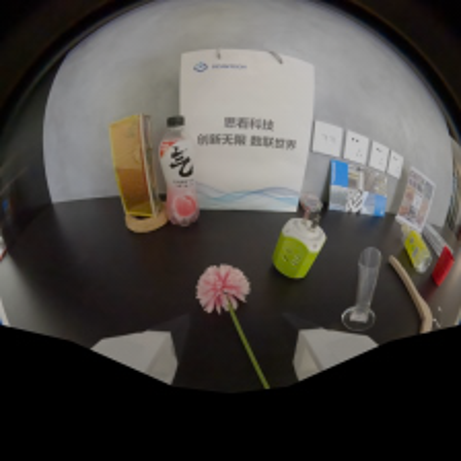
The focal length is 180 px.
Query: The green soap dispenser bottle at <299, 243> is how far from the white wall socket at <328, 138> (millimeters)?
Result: Measured in 3D, the distance from the white wall socket at <328, 138> to the green soap dispenser bottle at <299, 243> is 339 mm.
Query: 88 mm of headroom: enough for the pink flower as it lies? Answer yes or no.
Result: yes
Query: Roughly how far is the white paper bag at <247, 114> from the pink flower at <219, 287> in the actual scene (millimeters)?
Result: Between the white paper bag at <247, 114> and the pink flower at <219, 287>, the distance is 290 mm.
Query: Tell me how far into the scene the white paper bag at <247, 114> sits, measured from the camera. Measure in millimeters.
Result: Measured from the camera, the white paper bag at <247, 114> is 274 mm away.
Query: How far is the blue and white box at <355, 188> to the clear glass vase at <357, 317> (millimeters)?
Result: The blue and white box at <355, 188> and the clear glass vase at <357, 317> sit about 392 mm from each other.
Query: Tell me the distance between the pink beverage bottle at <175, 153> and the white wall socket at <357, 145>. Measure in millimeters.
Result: Going straight from the pink beverage bottle at <175, 153> to the white wall socket at <357, 145> covers 457 mm.
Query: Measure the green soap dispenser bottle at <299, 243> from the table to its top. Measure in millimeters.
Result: In this pose, the height of the green soap dispenser bottle at <299, 243> is 94 mm.
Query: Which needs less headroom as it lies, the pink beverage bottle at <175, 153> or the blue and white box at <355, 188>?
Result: Of the pink beverage bottle at <175, 153> and the blue and white box at <355, 188>, the blue and white box is less tall.
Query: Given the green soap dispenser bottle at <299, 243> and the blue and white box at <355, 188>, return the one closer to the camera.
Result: In the depth comparison of the green soap dispenser bottle at <299, 243> and the blue and white box at <355, 188>, the closer one is the green soap dispenser bottle.
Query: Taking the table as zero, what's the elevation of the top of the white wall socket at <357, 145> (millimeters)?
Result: Measured up from the table, the highest point of the white wall socket at <357, 145> is at 220 mm.
